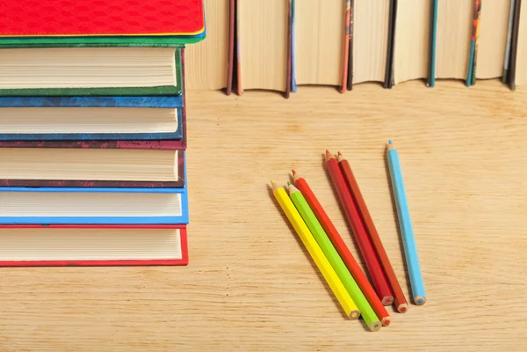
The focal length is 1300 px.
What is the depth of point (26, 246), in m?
1.248
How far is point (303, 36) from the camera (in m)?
1.459
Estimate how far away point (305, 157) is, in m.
1.388
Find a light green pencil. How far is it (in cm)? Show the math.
Location: (333, 258)
Endpoints: (289, 182), (377, 330)
Apparent size = sqrt((377 - 289)**2 + (330 - 182)**2) = 172 px
Actual size ~ 16.4 cm
Depth = focal length * actual size / apparent size = 1300 * 16.4 / 172 = 124.0 cm
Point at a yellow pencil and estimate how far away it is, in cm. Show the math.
Location: (316, 252)
Endpoints: (272, 181), (355, 319)
Apparent size = sqrt((355 - 272)**2 + (319 - 181)**2) = 161 px
Actual size ~ 15.4 cm
Depth = focal length * actual size / apparent size = 1300 * 15.4 / 161 = 124.3 cm
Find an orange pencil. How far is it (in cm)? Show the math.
Location: (373, 234)
Endpoints: (338, 153), (405, 311)
Apparent size = sqrt((405 - 338)**2 + (311 - 153)**2) = 172 px
Actual size ~ 16.8 cm
Depth = focal length * actual size / apparent size = 1300 * 16.8 / 172 = 127.0 cm
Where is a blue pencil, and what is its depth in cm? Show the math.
Location: (406, 227)
Endpoints: (390, 141), (422, 304)
Apparent size = sqrt((422 - 390)**2 + (304 - 141)**2) = 166 px
Actual size ~ 16.5 cm
Depth = focal length * actual size / apparent size = 1300 * 16.5 / 166 = 129.2 cm
